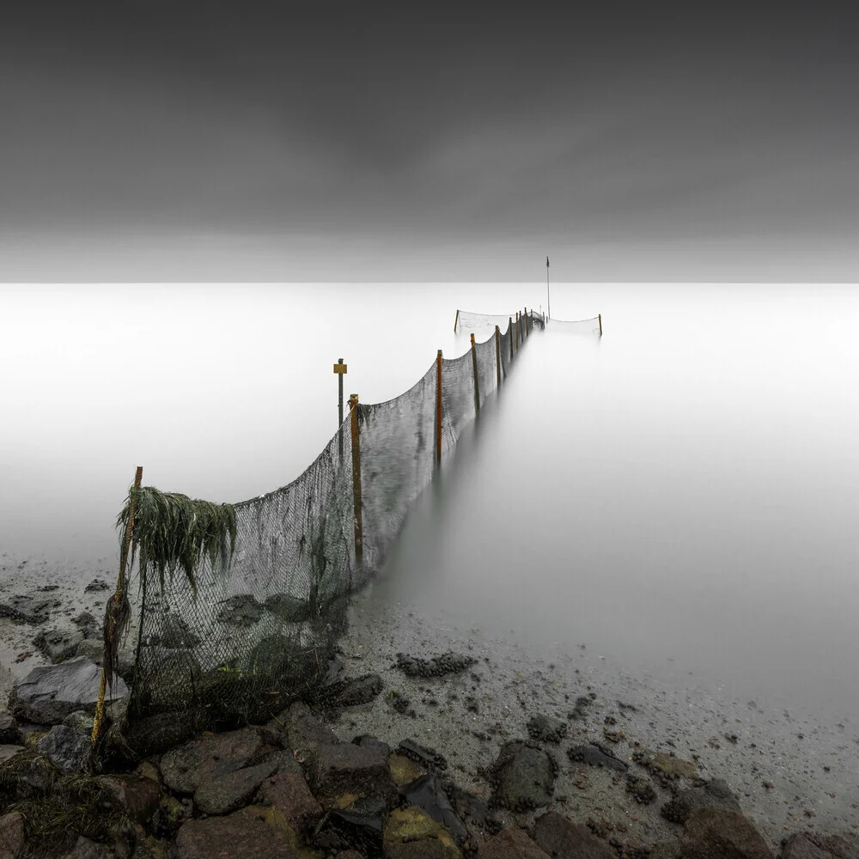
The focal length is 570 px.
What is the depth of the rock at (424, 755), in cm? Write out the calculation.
Edges: (399, 742), (446, 768)
Real size ≈ 41.8 cm
Size in pixels = √((446 - 399)² + (768 - 742)²) = 54 px
Distance = focal length · real size / size in pixels = 570 · 41.8 / 54 = 441.2 cm
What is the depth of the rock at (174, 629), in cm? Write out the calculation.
Edges: (148, 639), (201, 639)
Real size ≈ 41.1 cm
Size in pixels = 201 - 148 = 53 px
Distance = focal length · real size / size in pixels = 570 · 41.1 / 53 = 442.0 cm
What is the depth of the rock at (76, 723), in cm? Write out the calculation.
Edges: (64, 718), (92, 728)
Real size ≈ 22.1 cm
Size in pixels = √((92 - 64)² + (728 - 718)²) = 30 px
Distance = focal length · real size / size in pixels = 570 · 22.1 / 30 = 419.9 cm
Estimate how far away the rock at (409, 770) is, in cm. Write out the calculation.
Edges: (392, 753), (411, 782)
Real size ≈ 26.5 cm
Size in pixels = √((411 - 392)² + (782 - 753)²) = 35 px
Distance = focal length · real size / size in pixels = 570 · 26.5 / 35 = 431.6 cm
